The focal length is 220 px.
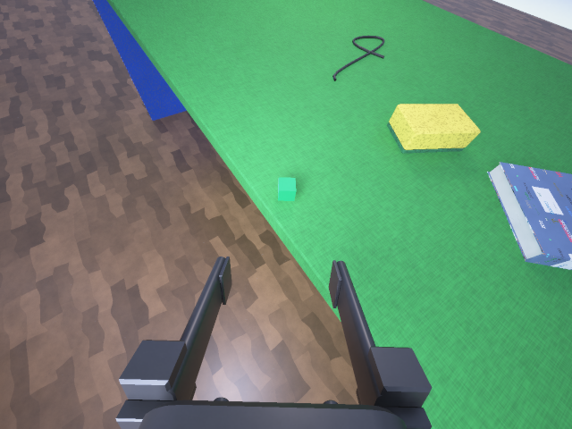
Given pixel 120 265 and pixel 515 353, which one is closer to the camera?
pixel 515 353

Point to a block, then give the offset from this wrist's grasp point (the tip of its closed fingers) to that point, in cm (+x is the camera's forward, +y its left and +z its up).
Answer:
(286, 189), offset (10.2, -0.4, 6.7)

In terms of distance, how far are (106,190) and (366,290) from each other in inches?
48.70

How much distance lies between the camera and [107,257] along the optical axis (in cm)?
87.5

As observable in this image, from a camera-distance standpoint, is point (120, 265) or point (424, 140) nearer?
point (424, 140)

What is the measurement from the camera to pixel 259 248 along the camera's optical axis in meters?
0.943

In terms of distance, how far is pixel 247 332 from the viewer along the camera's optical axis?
77.8 cm

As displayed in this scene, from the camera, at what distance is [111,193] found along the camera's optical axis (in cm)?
102.8

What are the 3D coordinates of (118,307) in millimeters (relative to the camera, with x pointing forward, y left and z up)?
(788, 593, -331)

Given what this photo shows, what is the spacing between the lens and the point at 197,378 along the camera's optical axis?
0.703m

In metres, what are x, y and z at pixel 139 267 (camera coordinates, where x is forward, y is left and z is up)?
(0.865, 0.568, -0.207)

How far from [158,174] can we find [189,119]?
444 mm

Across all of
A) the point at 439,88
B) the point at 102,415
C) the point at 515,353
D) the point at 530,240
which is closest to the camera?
the point at 515,353

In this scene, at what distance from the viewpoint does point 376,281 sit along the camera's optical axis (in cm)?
22.4

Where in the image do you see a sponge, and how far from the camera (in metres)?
[432, 128], 0.302 metres

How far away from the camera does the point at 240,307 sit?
0.818 meters

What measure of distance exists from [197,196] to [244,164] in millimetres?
848

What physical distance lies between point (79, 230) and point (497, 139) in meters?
1.341

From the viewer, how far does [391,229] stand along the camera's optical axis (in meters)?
0.257
